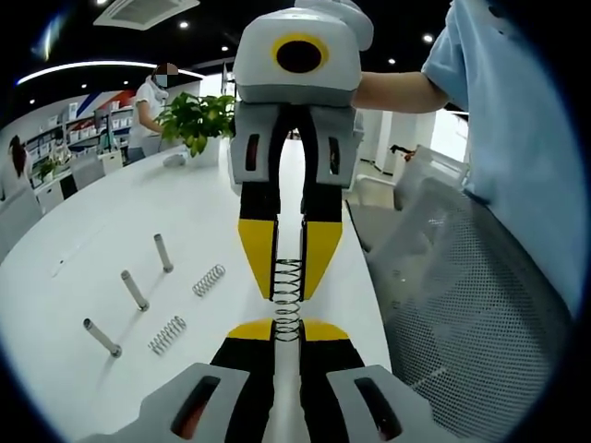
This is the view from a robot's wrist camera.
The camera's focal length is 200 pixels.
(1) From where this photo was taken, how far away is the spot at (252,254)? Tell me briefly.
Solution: Approximately 10.5 cm.
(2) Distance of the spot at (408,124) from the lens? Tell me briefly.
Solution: 350.9 cm.
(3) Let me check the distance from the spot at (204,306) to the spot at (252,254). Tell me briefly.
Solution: They're about 14.6 cm apart.
